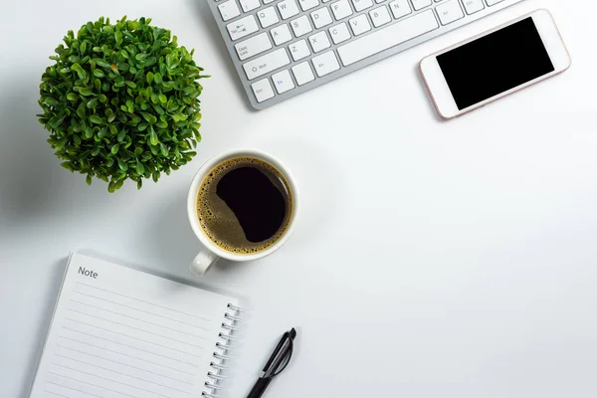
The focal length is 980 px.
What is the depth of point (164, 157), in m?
0.835
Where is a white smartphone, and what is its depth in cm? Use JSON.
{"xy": [495, 64], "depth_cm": 89.8}
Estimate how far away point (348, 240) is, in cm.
91.2
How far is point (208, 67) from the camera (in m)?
0.907
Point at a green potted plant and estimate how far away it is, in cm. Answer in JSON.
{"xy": [121, 102], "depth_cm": 79.5}
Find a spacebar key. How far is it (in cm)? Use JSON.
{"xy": [388, 37], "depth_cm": 89.7}
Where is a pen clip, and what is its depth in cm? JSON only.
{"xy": [286, 357], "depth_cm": 91.3}
